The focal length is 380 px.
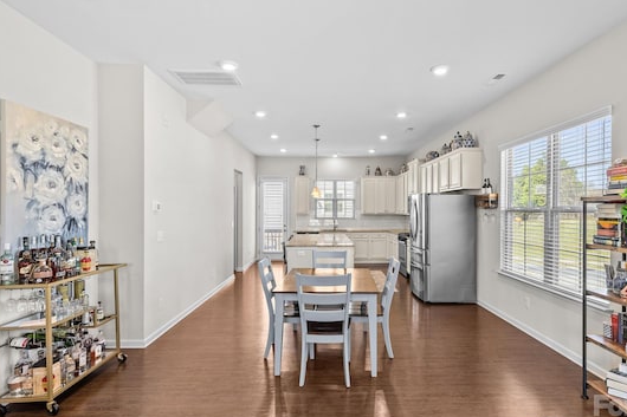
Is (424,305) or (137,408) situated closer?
(137,408)

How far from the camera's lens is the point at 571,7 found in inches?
99.4

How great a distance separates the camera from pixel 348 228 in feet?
31.8

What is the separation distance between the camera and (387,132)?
682 cm

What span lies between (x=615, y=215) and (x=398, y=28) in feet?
6.81

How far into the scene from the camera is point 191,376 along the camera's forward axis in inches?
129

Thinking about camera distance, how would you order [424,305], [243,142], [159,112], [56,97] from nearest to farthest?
[56,97] < [159,112] < [424,305] < [243,142]

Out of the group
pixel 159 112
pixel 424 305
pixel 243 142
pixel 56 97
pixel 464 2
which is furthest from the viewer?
pixel 243 142

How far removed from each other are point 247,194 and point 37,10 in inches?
246

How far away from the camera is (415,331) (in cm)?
430

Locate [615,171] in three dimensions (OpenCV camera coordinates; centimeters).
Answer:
(202, -24, 240)

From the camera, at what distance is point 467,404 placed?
267 cm

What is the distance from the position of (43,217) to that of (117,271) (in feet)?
2.94

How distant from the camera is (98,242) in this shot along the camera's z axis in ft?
12.8

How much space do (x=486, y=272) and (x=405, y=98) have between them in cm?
266

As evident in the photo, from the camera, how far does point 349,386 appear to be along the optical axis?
9.76 feet

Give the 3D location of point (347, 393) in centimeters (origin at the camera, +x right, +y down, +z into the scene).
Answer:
(26, 142, 287)

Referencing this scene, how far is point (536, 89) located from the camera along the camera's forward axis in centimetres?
388

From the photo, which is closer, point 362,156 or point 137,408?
point 137,408

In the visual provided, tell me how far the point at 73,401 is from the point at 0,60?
8.19 feet

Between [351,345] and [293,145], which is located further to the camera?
[293,145]

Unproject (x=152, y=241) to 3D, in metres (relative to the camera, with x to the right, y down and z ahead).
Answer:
(-1.68, 0.35, 4.08)

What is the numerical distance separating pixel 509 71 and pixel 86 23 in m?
3.76
